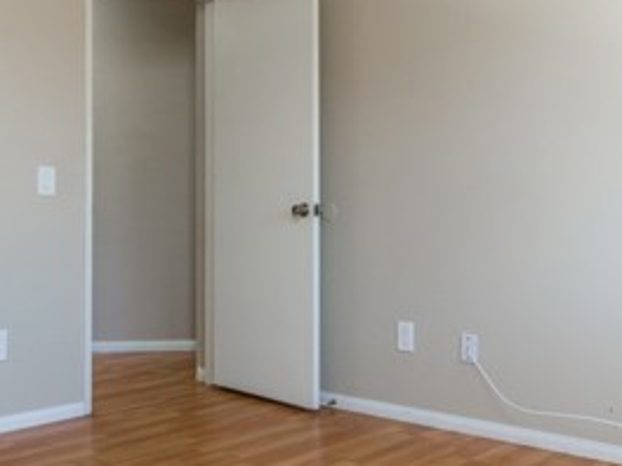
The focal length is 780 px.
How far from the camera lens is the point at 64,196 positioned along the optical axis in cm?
355

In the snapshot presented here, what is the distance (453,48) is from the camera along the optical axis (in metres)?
3.31

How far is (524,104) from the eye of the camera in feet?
10.1

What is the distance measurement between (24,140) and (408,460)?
2091 mm

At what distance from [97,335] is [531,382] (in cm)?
321

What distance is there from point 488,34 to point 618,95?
0.62 m

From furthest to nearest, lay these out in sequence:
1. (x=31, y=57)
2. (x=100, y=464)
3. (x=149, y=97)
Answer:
1. (x=149, y=97)
2. (x=31, y=57)
3. (x=100, y=464)

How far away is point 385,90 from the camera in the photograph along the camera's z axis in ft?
11.7

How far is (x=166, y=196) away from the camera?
209 inches

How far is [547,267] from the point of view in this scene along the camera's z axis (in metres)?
3.04

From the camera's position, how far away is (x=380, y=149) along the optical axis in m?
3.59

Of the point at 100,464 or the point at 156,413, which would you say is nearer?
the point at 100,464

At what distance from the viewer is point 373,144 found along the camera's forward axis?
3620mm

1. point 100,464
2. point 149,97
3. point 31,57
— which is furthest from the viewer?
point 149,97

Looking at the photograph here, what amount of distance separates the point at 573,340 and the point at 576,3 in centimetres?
127

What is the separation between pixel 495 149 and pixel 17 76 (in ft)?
6.73

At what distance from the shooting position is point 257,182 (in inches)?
153

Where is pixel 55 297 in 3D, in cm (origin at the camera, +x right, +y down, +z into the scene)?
(-115, 29, 354)

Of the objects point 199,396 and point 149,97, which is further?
point 149,97

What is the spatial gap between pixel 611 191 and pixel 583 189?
0.11 meters

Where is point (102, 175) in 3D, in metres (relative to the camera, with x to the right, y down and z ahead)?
(-1.42, -0.40, 5.36)

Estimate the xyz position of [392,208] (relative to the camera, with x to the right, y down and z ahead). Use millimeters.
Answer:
(371, -113, 3555)

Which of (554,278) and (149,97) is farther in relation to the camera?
(149,97)
